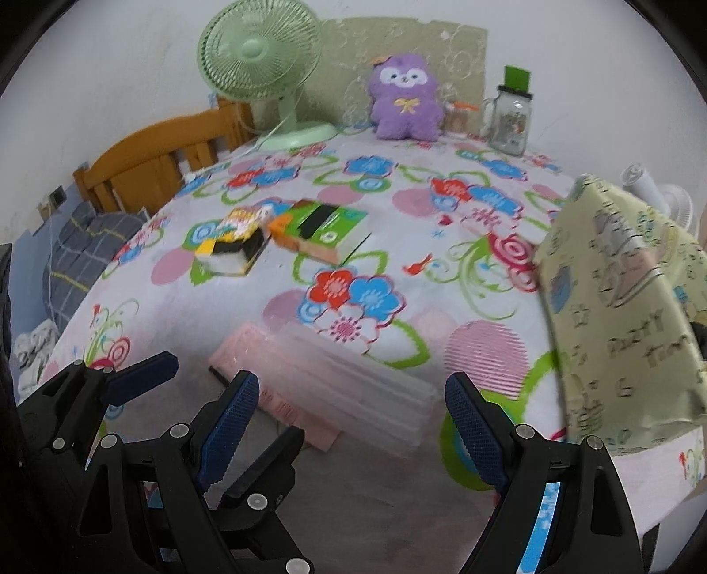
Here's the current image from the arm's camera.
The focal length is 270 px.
Need the farther of the surface at (233, 204) and the surface at (343, 302) from the camera. Reply in plain English.
Probably the surface at (233, 204).
If I'm looking through this camera, how far away is the surface at (416, 496) (millimetres)? Reply in plain English.
105 millimetres.
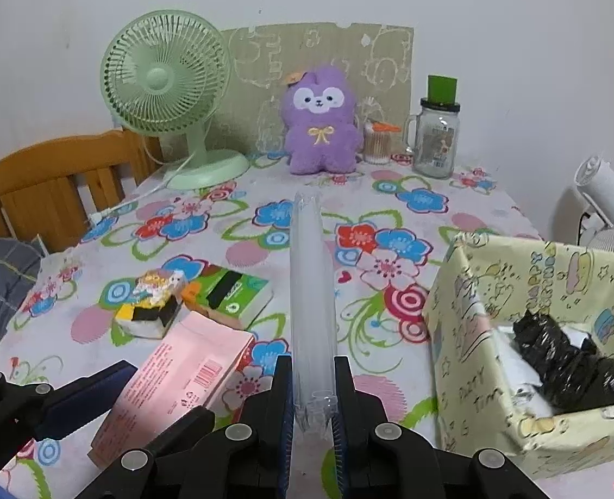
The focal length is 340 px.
Need the farther of the surface at (417, 447) and the surface at (308, 229) from the camera. Reply in plain English.
Probably the surface at (308, 229).
If I'm looking through this camera, how far away is the yellow box @ (476, 389) (millimetres)? Reply in plain English.
145 millimetres.
